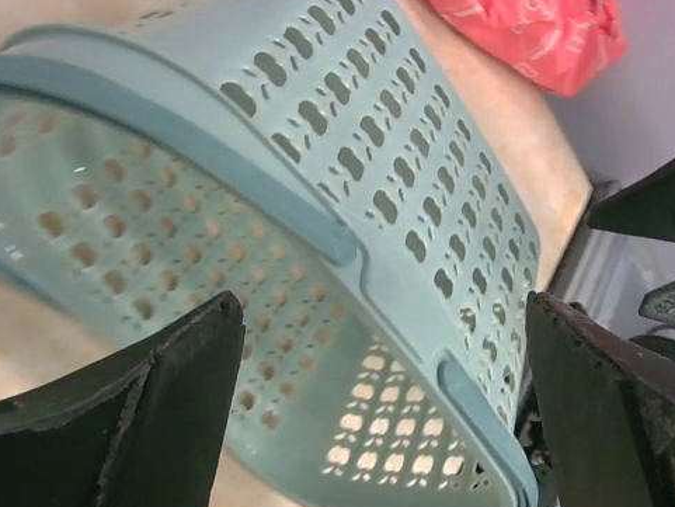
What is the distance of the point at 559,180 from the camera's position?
634mm

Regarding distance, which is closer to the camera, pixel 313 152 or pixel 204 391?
pixel 204 391

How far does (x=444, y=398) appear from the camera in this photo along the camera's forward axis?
0.19m

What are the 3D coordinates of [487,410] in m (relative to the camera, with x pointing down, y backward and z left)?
(0.061, -0.209, -0.058)

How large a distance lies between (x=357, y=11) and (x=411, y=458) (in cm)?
24.2

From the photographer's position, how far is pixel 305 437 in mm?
371

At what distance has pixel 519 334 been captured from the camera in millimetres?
264

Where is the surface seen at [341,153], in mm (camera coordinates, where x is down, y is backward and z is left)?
(-35, -191, -2)

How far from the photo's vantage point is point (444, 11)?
1.652ft

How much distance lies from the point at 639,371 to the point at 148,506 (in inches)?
3.30

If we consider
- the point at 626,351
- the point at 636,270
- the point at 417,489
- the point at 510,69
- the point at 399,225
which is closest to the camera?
the point at 626,351

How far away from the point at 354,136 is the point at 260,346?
0.687 ft

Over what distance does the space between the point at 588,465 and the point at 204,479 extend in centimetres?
7.8

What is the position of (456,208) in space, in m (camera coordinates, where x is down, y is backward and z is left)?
(-0.020, -0.239, -0.053)

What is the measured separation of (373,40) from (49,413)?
19.8cm

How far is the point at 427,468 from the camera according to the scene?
31.0 cm

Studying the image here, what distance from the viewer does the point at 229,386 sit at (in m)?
0.14

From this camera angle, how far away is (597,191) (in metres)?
0.72

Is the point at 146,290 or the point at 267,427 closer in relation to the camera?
the point at 146,290

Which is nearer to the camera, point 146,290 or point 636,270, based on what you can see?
point 146,290

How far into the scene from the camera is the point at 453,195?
239 mm

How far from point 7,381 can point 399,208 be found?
0.732ft

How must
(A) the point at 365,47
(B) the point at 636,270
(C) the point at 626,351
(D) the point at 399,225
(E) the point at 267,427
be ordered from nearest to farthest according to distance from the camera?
(C) the point at 626,351
(D) the point at 399,225
(A) the point at 365,47
(E) the point at 267,427
(B) the point at 636,270
